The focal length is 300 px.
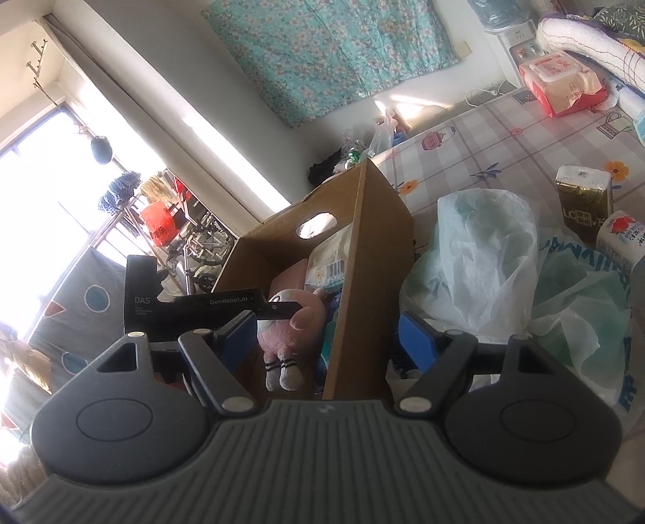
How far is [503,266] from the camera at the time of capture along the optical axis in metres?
0.163

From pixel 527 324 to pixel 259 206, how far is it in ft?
5.812

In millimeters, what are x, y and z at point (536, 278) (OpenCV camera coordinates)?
(123, 18, 147)

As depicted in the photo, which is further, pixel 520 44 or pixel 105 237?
pixel 105 237

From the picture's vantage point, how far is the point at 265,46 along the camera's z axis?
5.161ft

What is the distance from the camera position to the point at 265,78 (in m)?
1.729

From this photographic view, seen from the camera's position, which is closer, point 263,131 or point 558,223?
point 558,223

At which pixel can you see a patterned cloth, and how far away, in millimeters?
(524,137), 367 millimeters

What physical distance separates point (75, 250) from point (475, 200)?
9.855ft

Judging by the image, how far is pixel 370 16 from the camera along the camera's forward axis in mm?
1340

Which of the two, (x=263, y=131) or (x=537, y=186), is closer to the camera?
(x=537, y=186)

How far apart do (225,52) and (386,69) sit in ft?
3.504

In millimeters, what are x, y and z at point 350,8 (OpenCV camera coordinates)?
(134, -1356, 1325)

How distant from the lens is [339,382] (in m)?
0.184

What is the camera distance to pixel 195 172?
5.372 feet

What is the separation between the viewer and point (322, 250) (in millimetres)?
458

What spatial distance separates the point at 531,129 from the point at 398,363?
40.7 centimetres

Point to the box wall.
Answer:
[363,282]

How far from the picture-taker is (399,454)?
42 millimetres
